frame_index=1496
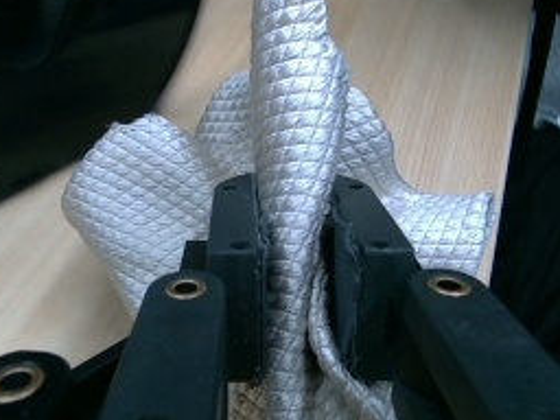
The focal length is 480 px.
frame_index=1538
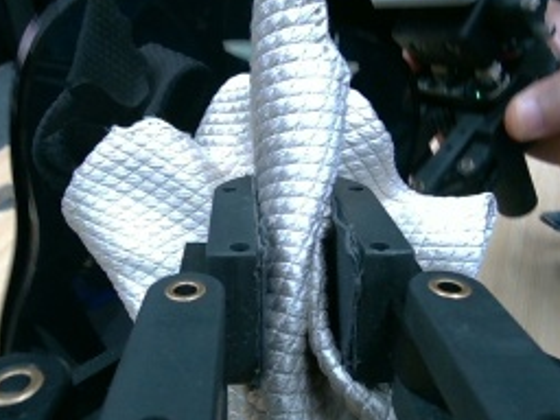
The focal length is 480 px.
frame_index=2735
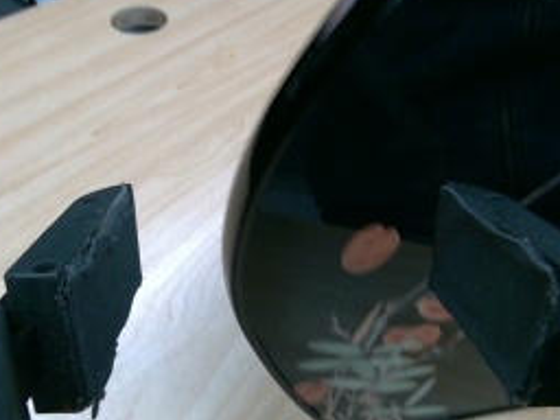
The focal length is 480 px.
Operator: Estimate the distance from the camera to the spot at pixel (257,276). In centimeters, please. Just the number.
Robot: 11.1
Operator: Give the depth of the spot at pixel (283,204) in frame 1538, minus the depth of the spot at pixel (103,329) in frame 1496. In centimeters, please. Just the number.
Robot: -4.8
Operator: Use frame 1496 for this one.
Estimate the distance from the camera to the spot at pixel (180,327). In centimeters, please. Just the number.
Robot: 6.3
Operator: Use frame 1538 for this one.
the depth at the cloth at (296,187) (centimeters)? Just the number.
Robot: 9.5
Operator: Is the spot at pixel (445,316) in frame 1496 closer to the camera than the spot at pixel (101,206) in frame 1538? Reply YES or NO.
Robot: YES.
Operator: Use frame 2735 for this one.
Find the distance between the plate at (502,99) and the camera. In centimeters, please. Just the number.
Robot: 11.9
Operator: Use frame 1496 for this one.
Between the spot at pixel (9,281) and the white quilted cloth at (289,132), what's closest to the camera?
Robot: white quilted cloth at (289,132)
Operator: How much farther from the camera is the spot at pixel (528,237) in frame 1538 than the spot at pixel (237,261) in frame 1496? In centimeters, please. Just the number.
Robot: 31.1
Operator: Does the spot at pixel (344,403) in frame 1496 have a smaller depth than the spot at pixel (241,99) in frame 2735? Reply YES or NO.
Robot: YES.
